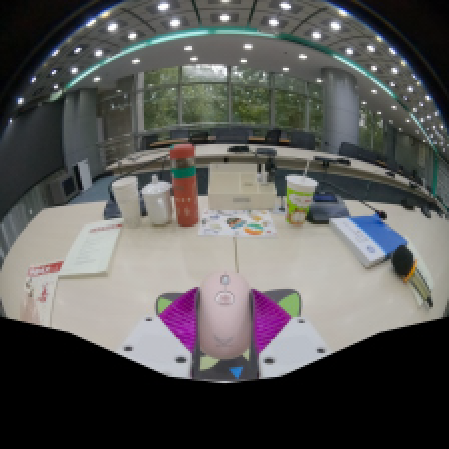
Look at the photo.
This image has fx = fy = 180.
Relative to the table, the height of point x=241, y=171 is 10.0 cm.
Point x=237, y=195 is 4.8 cm above the table.
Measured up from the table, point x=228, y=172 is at 9.6 cm.
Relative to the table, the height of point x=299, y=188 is 11.9 cm.
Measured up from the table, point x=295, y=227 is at 0.0 cm.
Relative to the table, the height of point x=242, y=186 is 6.2 cm.
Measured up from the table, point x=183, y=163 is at 17.4 cm.
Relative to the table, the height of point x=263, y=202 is 2.4 cm.
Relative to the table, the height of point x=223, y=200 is 3.1 cm.
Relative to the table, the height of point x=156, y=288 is 0.0 cm.
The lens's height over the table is 26.6 cm.
